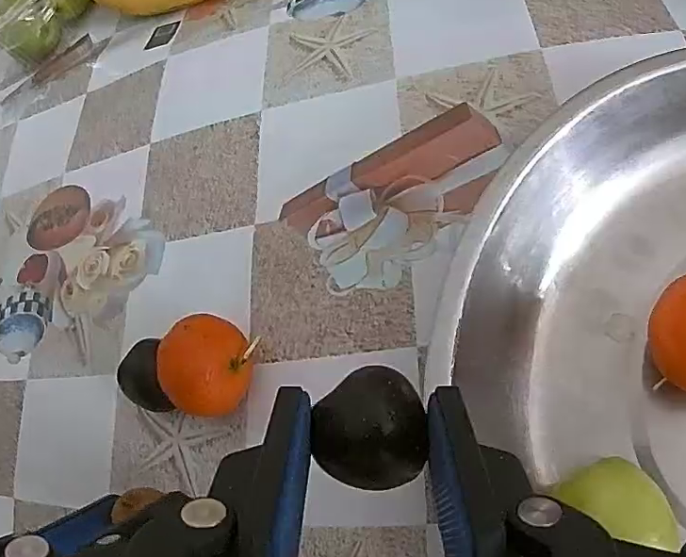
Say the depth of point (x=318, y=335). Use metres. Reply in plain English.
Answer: 0.213 m or so.
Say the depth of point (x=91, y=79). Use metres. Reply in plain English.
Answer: 0.334 m or so.
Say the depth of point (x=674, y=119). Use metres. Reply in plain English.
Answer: 0.175 m or so.
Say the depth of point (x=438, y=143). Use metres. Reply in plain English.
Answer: 0.226 m or so.
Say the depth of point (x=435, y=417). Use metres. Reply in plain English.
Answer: 0.114 m or so.
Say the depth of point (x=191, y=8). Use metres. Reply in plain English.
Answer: 0.333 m or so.
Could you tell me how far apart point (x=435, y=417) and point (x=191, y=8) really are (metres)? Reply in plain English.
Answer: ~0.319 m
